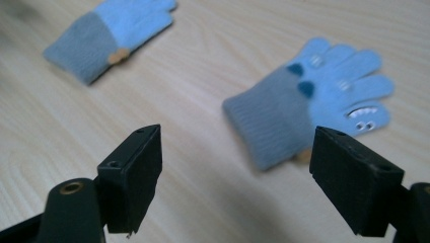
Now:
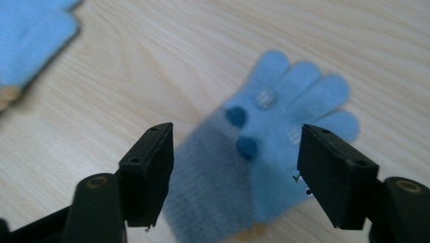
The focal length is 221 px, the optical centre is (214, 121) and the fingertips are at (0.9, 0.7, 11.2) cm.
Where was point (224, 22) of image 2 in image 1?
[278, 22]
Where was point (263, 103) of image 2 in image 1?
[314, 63]
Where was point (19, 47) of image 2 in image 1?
[133, 27]
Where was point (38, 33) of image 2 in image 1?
[146, 21]
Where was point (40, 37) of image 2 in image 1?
[147, 23]
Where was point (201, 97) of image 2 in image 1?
[263, 64]
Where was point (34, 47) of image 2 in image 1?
[143, 28]
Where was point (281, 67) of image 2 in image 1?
[325, 46]
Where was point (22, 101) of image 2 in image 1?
[125, 63]
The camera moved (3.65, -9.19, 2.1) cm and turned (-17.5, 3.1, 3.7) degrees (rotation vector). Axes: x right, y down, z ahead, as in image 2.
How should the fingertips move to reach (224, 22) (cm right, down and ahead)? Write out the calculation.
Same point in image 1: (278, 22)
Lens distortion: small
With the camera's turn undone = (278, 22) rotated by (17.5, -3.1, -3.7) degrees = (267, -78)
Shift in y = -78 - 22 = -100 px
Pixels from centre = -78 - 121 = -199 px
Depth = (focal length * move down - pixels from centre * move ahead) / shift = (221 * (-9.19) - (-199) * 2.1) / (-100) = (-2030.99 - (-417.9)) / (-100) = -1613.09 / (-100) = 16.1 cm
Right of the camera = (x - centre x) * depth / focal length = (224 - 214) * 16.1 / 221 = 0.7 cm
Down from the camera = (y - centre y) * depth / focal length = (22 - 121) * 16.1 / 221 = -7.2 cm
Offset = (right, down, depth) - fingertips = (0.7, -7.2, 16.1) - (0.9, 0.7, 11.2) = (-0.2, -7.9, 4.9) cm
Between the fingers? no
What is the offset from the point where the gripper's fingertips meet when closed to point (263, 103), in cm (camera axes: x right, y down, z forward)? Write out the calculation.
Same point in image 1: (314, 63)
Lens distortion: small
With the camera's turn undone = (314, 63) rotated by (17.5, -3.1, -3.7) degrees = (306, -23)
Shift in y = -23 - 103 = -126 px
Pixels from centre = -23 - 121 = -144 px
Depth = (focal length * move down - pixels from centre * move ahead) / shift = (221 * (-9.19) - (-144) * 2.1) / (-126) = (-2030.99 - (-302.4)) / (-126) = -1728.59 / (-126) = 13.7 cm
Right of the camera = (x - centre x) * depth / focal length = (263 - 214) * 13.7 / 221 = 3.0 cm
Down from the camera = (y - centre y) * depth / focal length = (103 - 121) * 13.7 / 221 = -1.1 cm
Offset = (right, down, depth) - fingertips = (3.0, -1.1, 13.7) - (0.9, 0.7, 11.2) = (2.1, -1.8, 2.5) cm
Between the fingers? no
